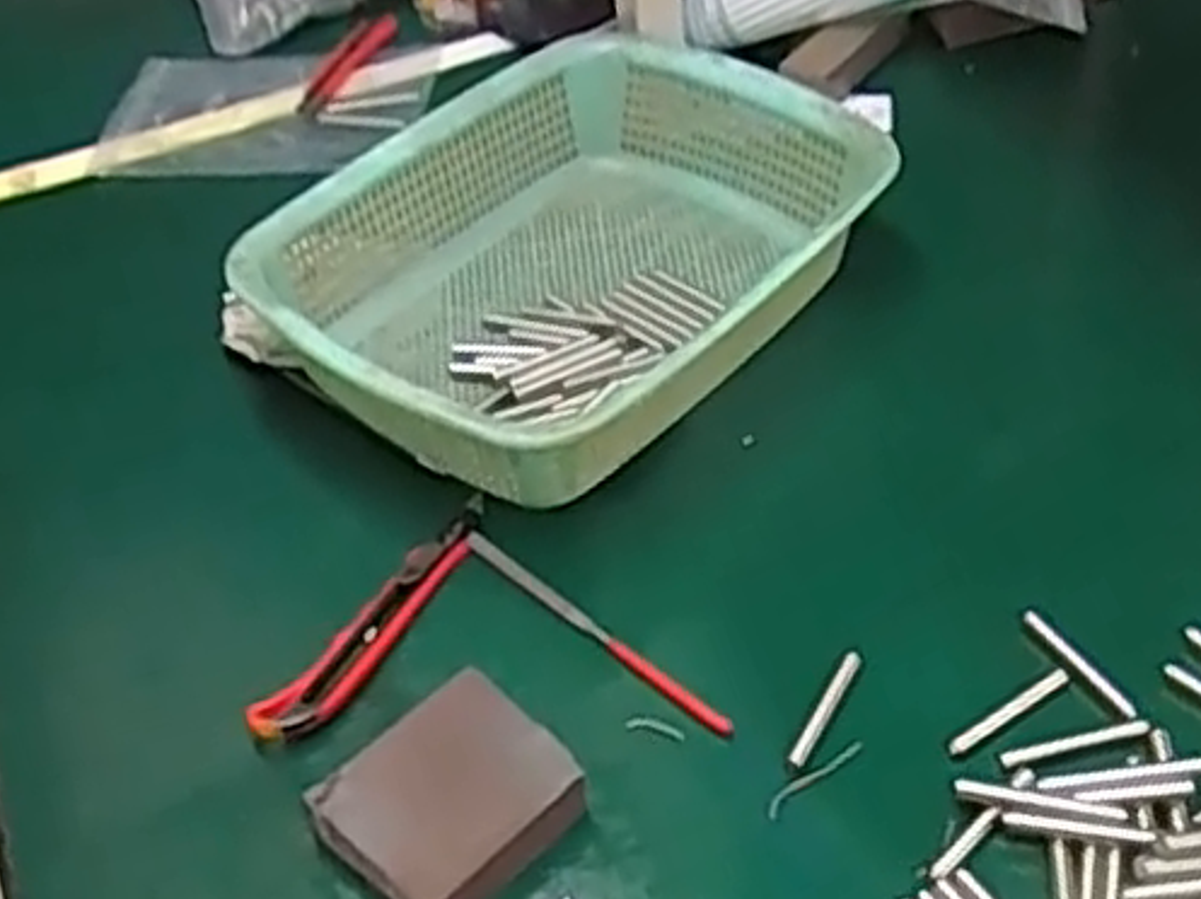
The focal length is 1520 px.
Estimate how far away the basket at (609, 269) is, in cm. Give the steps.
Edges: (225, 342), (899, 150)
Real size parallel to the image plane: about 35.2 cm
Size in the image = sqrt((899 - 225)^2 + (342 - 150)^2) = 701 px
Distance from the camera = focal length * real size / size in the image = 1520 * 35.2 / 701 = 76.3 cm
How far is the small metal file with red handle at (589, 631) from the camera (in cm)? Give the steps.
Edges: (470, 540), (732, 735)
Real size parallel to the image plane: about 13.5 cm
Size in the image = sqrt((732 - 470)^2 + (735 - 540)^2) = 327 px
Distance from the camera = focal length * real size / size in the image = 1520 * 13.5 / 327 = 62.8 cm
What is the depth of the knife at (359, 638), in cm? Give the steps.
Edges: (254, 743), (479, 529)
Real size parallel to the image plane: about 13.0 cm
Size in the image = sqrt((479 - 254)^2 + (743 - 529)^2) = 311 px
Distance from the camera = focal length * real size / size in the image = 1520 * 13.0 / 311 = 63.5 cm
